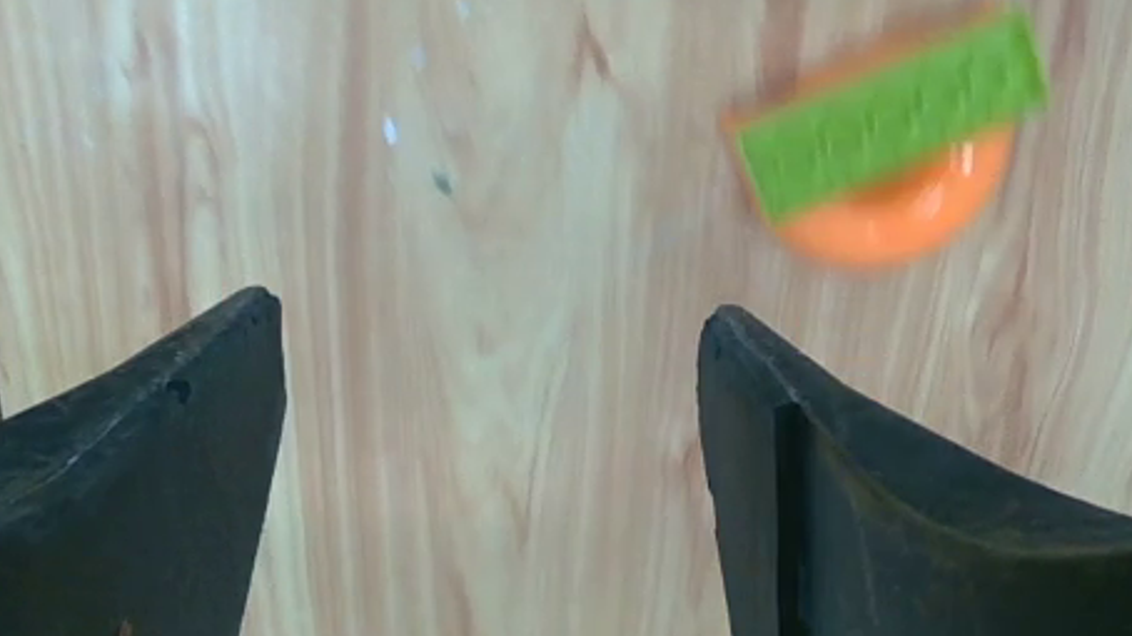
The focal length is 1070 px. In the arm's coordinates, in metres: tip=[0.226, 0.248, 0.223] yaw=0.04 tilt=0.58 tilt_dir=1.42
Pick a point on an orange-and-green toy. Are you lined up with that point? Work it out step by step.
Orange-and-green toy: pixel (873, 158)
Where the gripper would land: (440, 56)
Offset right in the picture ≈ 0.135 m
Offset up in the picture ≈ -0.030 m
Picture right, in the arm's axes = (cos(yaw), sin(yaw)) = (cos(0.04), sin(0.04)) = (0.999, 0.040)
Picture up, in the arm's axes = (-sin(yaw), cos(yaw)) = (-0.040, 0.999)
Move = offset right × picture right + offset up × picture up = 0.135 × (0.999, 0.040) + (-0.030) × (-0.040, 0.999) = (0.136, -0.025) m
New position = tip + move = (0.226, 0.248) + (0.136, -0.025) = (0.362, 0.223) m
Length of the move = √(0.136² + (-0.025)²) = 0.138 m
Lined up (within 0.02 m)? 0.138 ≥ 0.02, so no
